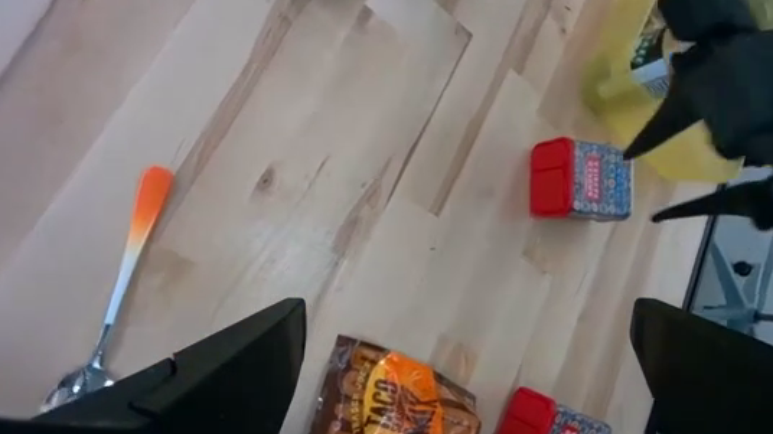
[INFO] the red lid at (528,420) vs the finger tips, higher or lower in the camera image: lower
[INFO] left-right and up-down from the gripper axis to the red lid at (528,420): right by 2.7 inches, down by 8.4 inches
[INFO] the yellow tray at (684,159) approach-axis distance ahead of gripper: 14.3 inches
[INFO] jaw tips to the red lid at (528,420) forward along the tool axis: 8.1 inches
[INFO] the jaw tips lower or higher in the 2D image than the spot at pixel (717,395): higher
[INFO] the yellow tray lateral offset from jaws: right by 9.4 inches
